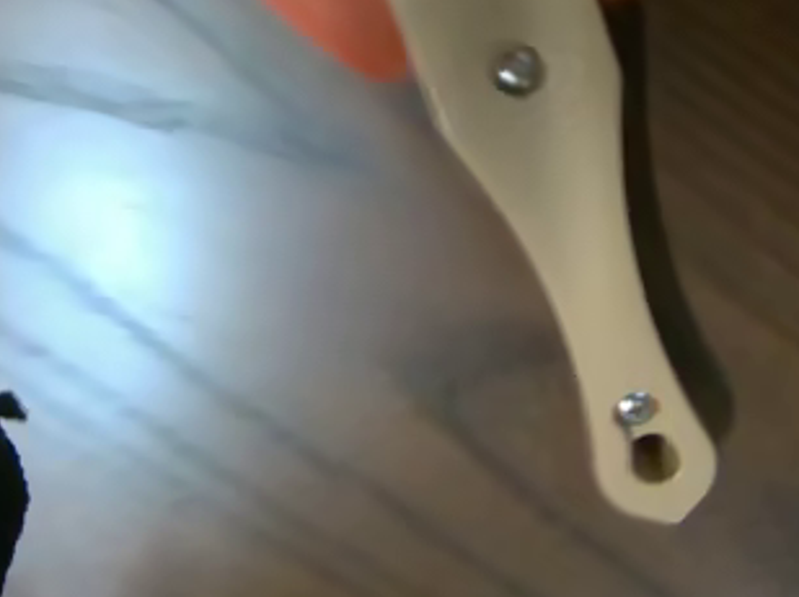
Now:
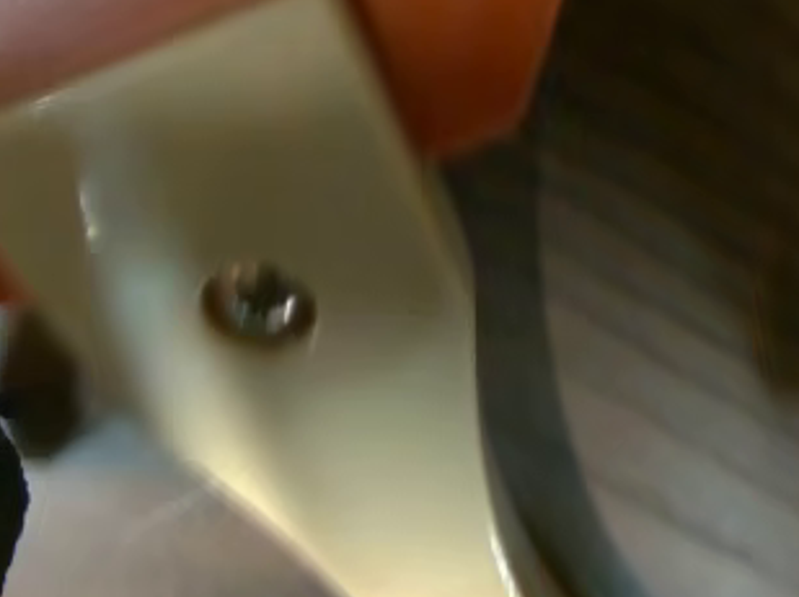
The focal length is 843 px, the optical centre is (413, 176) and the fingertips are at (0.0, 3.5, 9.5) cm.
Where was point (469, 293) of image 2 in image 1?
[615, 75]
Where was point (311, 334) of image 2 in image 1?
[541, 96]
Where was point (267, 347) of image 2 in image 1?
[519, 104]
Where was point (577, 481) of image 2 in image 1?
[668, 255]
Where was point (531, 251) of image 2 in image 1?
[642, 55]
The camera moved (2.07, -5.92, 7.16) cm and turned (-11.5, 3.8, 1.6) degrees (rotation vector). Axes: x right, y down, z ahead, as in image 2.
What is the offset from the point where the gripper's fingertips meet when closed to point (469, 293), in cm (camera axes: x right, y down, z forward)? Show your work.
Same point in image 1: (615, 75)
Lens distortion: small
Corrected for the turn = (615, 75) rotated by (11.5, -3.8, -1.6) degrees = (559, -106)
Parallax in y = -106 − 293 = -399 px
Pixels from centre = -106 − 176 = -282 px
Depth = (focal length × move down − pixels from centre × move ahead) ÷ parallax = (843 × (-5.92) − (-282) × 7.16) ÷ (-399) = (-4990.56 − (-2019.12)) ÷ (-399) = -2971.44 ÷ (-399) = 7.4 cm
Right of the camera = (x − centre x) × depth ÷ focal length = (469 − 413) × 7.4 ÷ 843 = 0.5 cm
Down from the camera = (y − centre y) × depth ÷ focal length = (293 − 176) × 7.4 ÷ 843 = 1.0 cm
From the fingertips = (right, down, depth) − fingertips = (0.5, 1.0, 7.4) − (0.0, 3.5, 9.5) = (0.5, -2.5, -2.1) cm
Between the fingers? no
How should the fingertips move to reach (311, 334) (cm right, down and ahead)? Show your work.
Same point in image 1: (541, 96)
Lens distortion: small
Corrected for the turn = (541, 96) rotated by (11.5, -3.8, -1.6) degrees = (483, -82)
Parallax in y = -82 − 334 = -416 px
Pixels from centre = -82 − 176 = -258 px
Depth = (focal length × move down − pixels from centre × move ahead) ÷ parallax = (843 × (-5.92) − (-258) × 7.16) ÷ (-416) = (-4990.56 − (-1847.28)) ÷ (-416) = -3143.28 ÷ (-416) = 7.6 cm
Right of the camera = (x − centre x) × depth ÷ focal length = (311 − 413) × 7.6 ÷ 843 = -0.9 cm
Down from the camera = (y − centre y) × depth ÷ focal length = (334 − 176) × 7.6 ÷ 843 = 1.4 cm
From the fingertips = (right, down, depth) − fingertips = (-0.9, 1.4, 7.6) − (0.0, 3.5, 9.5) = (-0.9, -2.1, -1.9) cm
Between the fingers? no
